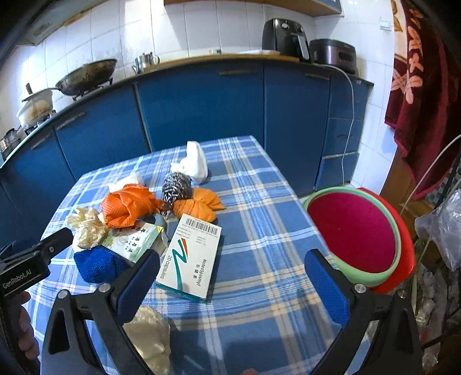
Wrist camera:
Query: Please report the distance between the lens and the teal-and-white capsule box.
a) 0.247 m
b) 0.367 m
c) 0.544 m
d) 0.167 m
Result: d)
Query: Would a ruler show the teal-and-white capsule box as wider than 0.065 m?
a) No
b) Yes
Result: a)
